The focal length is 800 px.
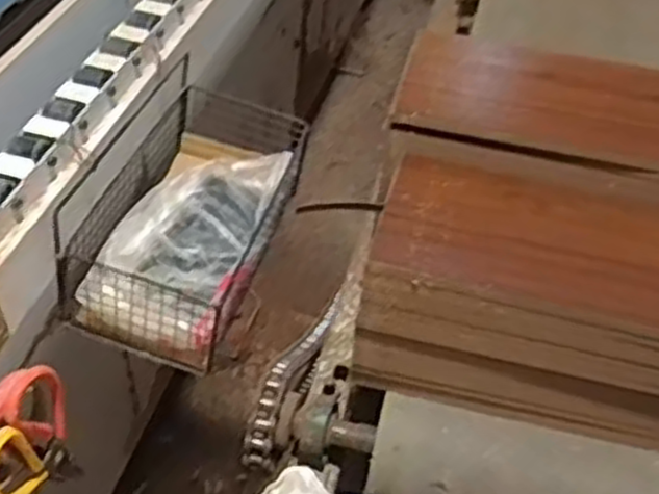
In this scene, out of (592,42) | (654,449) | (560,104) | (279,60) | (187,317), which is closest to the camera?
(187,317)

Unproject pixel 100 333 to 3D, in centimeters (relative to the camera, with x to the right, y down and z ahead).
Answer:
(-19.1, 7.2, 66.2)

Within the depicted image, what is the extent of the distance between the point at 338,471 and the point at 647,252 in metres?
0.35

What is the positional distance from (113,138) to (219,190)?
13.9cm

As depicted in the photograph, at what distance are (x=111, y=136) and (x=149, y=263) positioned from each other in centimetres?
11.1

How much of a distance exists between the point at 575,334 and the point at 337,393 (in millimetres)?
257

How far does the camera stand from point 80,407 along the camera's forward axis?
1.21 m

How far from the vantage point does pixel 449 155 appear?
758mm

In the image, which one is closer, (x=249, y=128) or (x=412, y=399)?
(x=412, y=399)

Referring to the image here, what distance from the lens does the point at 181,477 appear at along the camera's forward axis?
1.41 meters

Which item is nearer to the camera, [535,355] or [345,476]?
[535,355]

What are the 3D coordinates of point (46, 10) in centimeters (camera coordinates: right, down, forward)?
(-26.6, -22.1, 75.5)

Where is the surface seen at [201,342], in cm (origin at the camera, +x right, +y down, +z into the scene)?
(-10.3, 7.7, 63.8)

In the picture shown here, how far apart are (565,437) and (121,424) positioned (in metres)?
0.76

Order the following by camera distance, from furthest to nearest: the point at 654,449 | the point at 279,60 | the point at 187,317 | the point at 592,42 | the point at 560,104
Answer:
the point at 279,60 > the point at 592,42 > the point at 560,104 > the point at 654,449 > the point at 187,317

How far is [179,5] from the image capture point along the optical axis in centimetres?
78.6

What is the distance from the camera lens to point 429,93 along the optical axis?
0.79m

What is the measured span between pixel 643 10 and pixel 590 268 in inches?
38.77

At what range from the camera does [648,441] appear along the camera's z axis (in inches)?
27.50

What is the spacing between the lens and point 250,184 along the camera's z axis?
2.655 feet

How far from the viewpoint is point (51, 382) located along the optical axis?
1.984 ft

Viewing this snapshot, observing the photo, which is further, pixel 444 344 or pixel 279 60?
pixel 279 60

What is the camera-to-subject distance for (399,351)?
27.29 inches
